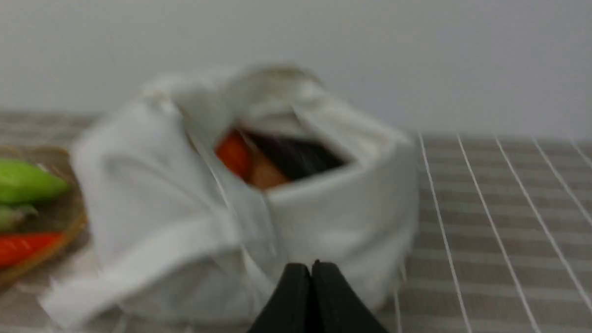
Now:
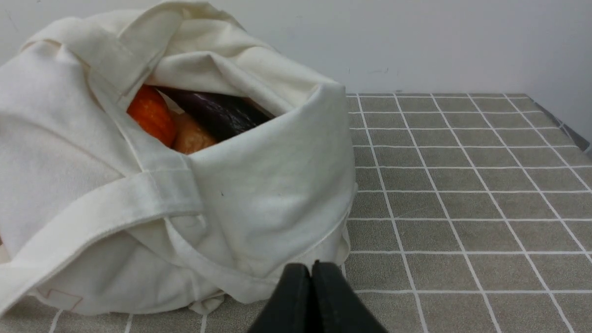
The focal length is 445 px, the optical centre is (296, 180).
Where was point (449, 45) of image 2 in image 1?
[516, 94]
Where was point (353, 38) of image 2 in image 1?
[418, 83]
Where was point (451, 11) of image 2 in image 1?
[520, 62]
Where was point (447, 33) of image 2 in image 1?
[514, 82]
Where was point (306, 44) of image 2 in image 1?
[371, 87]
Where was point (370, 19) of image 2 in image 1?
[437, 66]
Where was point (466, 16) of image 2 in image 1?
[535, 67]
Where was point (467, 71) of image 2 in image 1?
[533, 120]
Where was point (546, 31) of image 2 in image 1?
out of view
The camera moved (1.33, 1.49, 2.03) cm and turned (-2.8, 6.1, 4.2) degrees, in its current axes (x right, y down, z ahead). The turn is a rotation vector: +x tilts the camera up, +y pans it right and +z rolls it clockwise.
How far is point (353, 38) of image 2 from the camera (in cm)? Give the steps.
Same point in image 1: (418, 83)
Lens distortion: small
Corrected for the turn = (418, 83) rotated by (2.8, -6.1, -4.2) degrees = (361, 55)
Disparity in y = 55 − 38 = 17 px
Pixels from centre = 55 − 180 = -125 px
Depth = (focal length × move down − pixels from centre × move ahead) ÷ disparity = (445 × 1.49 − (-125) × 2.03) ÷ 17 = (663.05 − (-253.75)) ÷ 17 = 916.8 ÷ 17 = 53.9 cm
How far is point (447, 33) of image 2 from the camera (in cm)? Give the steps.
Same point in image 1: (514, 82)
Lens distortion: small
Corrected for the turn = (514, 82) rotated by (2.8, -6.1, -4.2) degrees = (452, 50)
Disparity in y = 50 − 33 = 17 px
Pixels from centre = 50 − 180 = -130 px
Depth = (focal length × move down − pixels from centre × move ahead) ÷ disparity = (445 × 1.49 − (-130) × 2.03) ÷ 17 = (663.05 − (-263.9)) ÷ 17 = 926.95 ÷ 17 = 54.5 cm
